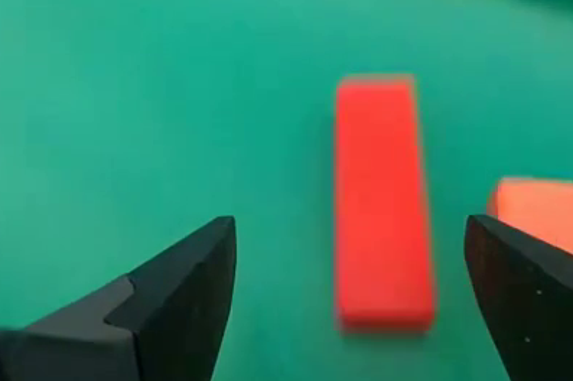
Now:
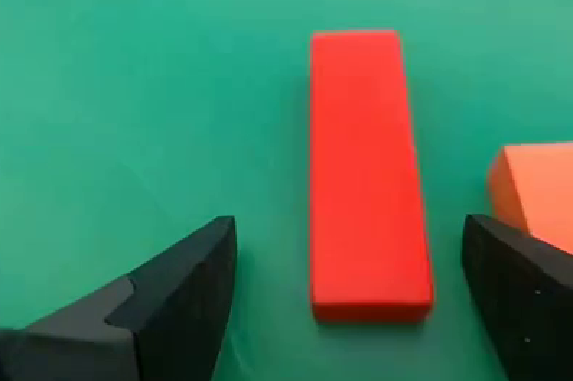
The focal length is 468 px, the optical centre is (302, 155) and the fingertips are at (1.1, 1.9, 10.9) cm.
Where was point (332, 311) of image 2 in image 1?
[353, 320]
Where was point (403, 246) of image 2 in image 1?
[413, 266]
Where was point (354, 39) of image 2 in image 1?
[374, 84]
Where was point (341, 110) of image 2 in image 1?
[362, 148]
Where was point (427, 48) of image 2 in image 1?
[439, 87]
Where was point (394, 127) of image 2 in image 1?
[407, 164]
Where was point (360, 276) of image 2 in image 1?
[377, 292]
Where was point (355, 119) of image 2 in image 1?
[374, 157]
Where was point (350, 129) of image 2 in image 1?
[369, 166]
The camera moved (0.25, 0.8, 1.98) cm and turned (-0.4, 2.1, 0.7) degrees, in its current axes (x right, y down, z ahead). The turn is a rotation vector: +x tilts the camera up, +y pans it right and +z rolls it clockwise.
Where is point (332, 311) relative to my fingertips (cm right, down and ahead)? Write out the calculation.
In image 1: (353, 320)
Lens distortion: small
Without the rotation = (353, 320) rotated by (0.4, -2.1, -0.7) degrees = (338, 315)
Shift in x = 338 - 332 = 6 px, too small to triangulate
Estimated depth ≈ 9.7 cm
Right of the camera = (x - centre x) · depth / focal length = (332 - 302) · 9.7 / 468 = 0.6 cm
Down from the camera = (y - centre y) · depth / focal length = (311 - 155) · 9.7 / 468 = 3.2 cm
From the fingertips = (right, down, depth) - fingertips = (0.6, 3.2, 9.7) - (1.1, 1.9, 10.9) = (-0.5, 1.3, -1.2) cm
Would the fingertips close on that exact spot? yes
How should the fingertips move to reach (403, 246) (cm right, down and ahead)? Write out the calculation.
In image 1: (413, 266)
Lens distortion: small, but the point shifts too little to triangulate reliably
Estimated depth ≈ 9.8 cm
Right of the camera = (x - centre x) · depth / focal length = (403 - 302) · 9.8 / 468 = 2.1 cm
Down from the camera = (y - centre y) · depth / focal length = (246 - 155) · 9.8 / 468 = 1.9 cm
From the fingertips = (right, down, depth) - fingertips = (2.1, 1.9, 9.8) - (1.1, 1.9, 10.9) = (1.0, 0.0, -1.1) cm
Would the fingertips close on that exact spot? yes
